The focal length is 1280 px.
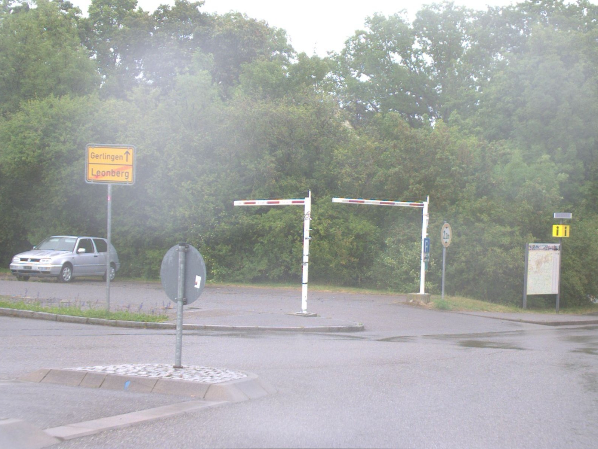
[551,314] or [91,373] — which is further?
[551,314]

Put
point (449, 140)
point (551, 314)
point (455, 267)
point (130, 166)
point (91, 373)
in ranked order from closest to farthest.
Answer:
point (91, 373) < point (130, 166) < point (551, 314) < point (455, 267) < point (449, 140)

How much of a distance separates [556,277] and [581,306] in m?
2.11

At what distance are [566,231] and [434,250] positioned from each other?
7.86 m

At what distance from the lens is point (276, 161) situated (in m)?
41.4

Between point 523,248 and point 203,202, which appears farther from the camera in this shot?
point 203,202

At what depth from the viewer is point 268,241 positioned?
4127 cm

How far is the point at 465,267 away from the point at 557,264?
2.74 metres

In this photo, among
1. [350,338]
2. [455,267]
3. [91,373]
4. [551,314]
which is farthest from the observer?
[455,267]

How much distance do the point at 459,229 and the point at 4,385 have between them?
2246 centimetres

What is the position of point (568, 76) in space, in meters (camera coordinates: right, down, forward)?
(12.16, -6.60, 57.70)

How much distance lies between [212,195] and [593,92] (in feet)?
74.5

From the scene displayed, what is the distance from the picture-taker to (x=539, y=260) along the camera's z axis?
124 ft

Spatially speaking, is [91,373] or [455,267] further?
[455,267]

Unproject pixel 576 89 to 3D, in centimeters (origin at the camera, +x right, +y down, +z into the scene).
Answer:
(1234, -596, 5695)

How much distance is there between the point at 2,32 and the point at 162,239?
18.4 m

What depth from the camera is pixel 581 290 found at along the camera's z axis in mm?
40904

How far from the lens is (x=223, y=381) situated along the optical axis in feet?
37.2

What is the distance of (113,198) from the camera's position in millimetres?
43039

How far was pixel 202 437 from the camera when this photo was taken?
8.80m

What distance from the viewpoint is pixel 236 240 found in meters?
41.4

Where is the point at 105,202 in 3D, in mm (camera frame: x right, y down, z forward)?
(-6496, -730, 43023)

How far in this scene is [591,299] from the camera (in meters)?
43.4
